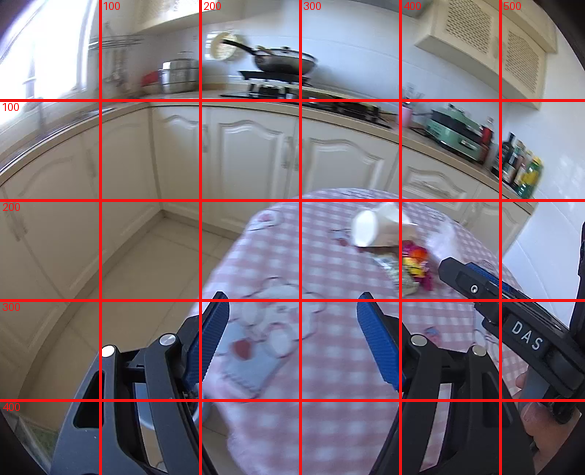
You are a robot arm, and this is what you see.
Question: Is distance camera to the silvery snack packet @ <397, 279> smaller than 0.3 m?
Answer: yes

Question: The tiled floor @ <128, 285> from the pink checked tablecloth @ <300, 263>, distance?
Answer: approximately 1.088 m

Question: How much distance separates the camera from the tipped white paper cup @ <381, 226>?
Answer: approximately 0.280 m

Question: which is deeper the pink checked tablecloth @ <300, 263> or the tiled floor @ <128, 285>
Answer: the tiled floor

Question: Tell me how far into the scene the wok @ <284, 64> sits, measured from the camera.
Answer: approximately 0.823 m

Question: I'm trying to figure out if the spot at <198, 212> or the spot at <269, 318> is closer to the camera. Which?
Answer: the spot at <269, 318>

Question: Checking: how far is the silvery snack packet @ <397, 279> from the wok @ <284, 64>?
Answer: approximately 1.044 m

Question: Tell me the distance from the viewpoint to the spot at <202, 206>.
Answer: approximately 1.189 m

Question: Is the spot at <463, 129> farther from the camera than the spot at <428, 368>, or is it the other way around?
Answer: the spot at <463, 129>

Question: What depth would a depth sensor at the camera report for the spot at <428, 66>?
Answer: approximately 0.840 m

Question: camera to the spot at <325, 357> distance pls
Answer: approximately 0.182 m

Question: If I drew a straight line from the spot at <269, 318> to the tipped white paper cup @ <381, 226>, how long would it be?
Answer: approximately 0.180 m

